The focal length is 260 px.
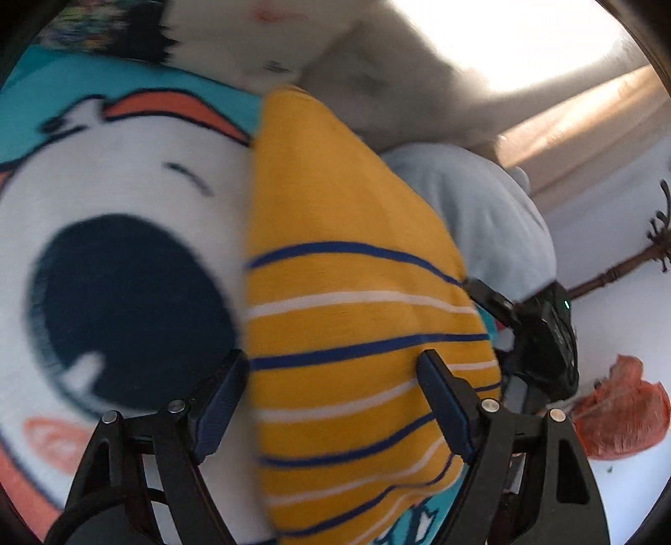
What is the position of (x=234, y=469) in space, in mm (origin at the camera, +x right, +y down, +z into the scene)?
(-45, 86, 88)

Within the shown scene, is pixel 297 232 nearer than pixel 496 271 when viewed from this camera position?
Yes

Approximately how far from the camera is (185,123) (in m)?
0.129

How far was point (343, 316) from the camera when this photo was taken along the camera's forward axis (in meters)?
0.095

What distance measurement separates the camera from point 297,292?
0.094 meters

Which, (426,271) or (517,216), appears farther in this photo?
(517,216)

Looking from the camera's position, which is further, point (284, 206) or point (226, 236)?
point (226, 236)

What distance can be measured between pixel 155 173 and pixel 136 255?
0.051 m

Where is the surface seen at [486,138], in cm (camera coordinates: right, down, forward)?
(25.5, -23.7, 32.3)

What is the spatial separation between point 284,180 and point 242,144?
9.1cm

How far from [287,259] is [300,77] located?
266 mm

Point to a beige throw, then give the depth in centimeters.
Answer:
(399,84), 24.9 centimeters

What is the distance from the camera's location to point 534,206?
30.5cm

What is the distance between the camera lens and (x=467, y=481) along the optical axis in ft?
0.136

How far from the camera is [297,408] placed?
3.36 inches

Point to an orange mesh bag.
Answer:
[621, 411]

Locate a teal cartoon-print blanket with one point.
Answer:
[105,201]

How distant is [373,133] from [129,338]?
15.46 inches

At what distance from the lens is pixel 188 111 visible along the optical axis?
0.435 ft

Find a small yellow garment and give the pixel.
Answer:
[357, 319]

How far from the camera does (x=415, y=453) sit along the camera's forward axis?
0.099 metres
